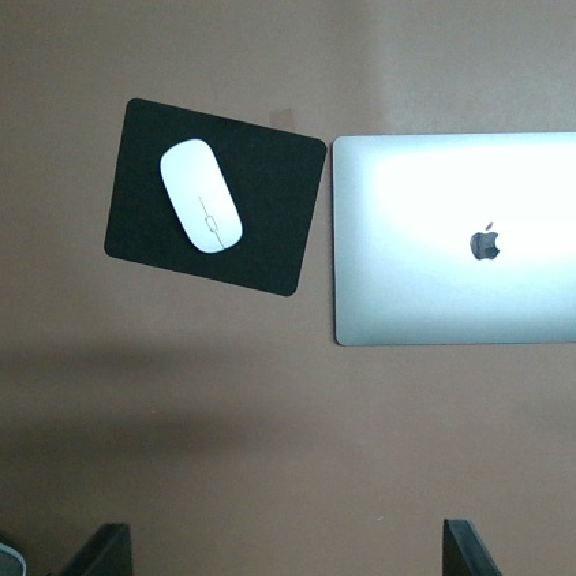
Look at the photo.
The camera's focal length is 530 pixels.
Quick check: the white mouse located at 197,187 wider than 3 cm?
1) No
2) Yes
2
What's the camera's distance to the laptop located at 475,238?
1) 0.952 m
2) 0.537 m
2
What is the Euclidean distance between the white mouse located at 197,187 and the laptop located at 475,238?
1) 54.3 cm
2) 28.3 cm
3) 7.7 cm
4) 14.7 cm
2
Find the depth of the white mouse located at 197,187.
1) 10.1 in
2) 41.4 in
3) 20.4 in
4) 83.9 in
3
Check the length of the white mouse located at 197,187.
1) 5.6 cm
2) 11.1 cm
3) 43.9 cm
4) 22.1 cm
2
